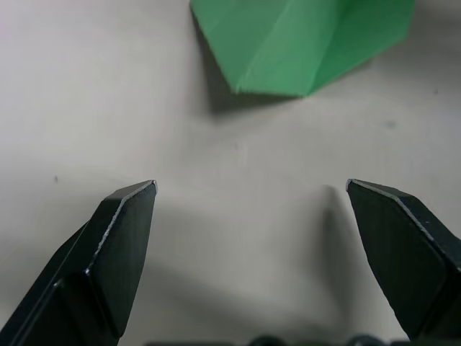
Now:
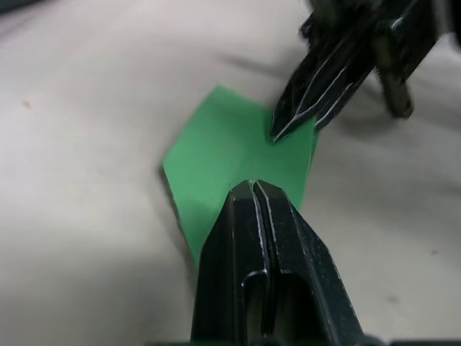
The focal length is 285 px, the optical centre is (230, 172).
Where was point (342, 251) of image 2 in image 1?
[337, 90]
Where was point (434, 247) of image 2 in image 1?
[428, 87]
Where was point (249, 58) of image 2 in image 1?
out of view
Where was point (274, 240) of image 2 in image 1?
on the gripper
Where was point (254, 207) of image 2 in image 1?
on the gripper
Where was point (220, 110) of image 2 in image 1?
out of view
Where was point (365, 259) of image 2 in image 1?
[359, 96]
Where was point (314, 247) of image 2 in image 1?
on the gripper
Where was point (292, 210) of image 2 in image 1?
on the gripper
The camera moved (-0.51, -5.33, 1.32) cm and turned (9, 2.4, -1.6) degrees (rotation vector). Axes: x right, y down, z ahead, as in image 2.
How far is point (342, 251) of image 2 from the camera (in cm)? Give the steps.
Same point in image 1: (337, 90)
Lens distortion: small
Corrected for the turn = (337, 90) rotated by (-9, -2.4, 1.6) degrees = (322, 140)
Shift in y = 140 - 251 = -111 px
Pixels from centre = 140 - 172 = -32 px
Depth = (focal length · move down - pixels from centre · move ahead) / shift = (285 · (-5.33) - (-32) · 1.32) / (-111) = (-1519.05 - (-42.24)) / (-111) = -1476.81 / (-111) = 13.3 cm
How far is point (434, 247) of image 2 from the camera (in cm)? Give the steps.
Same point in image 1: (428, 87)
Lens distortion: small
Corrected for the turn = (428, 87) rotated by (-9, -2.4, 1.6) degrees = (407, 141)
Shift in y = 141 - 247 = -106 px
Pixels from centre = 141 - 172 = -31 px
Depth = (focal length · move down - pixels from centre · move ahead) / shift = (285 · (-5.33) - (-31) · 1.32) / (-106) = (-1519.05 - (-40.92)) / (-106) = -1478.13 / (-106) = 13.9 cm
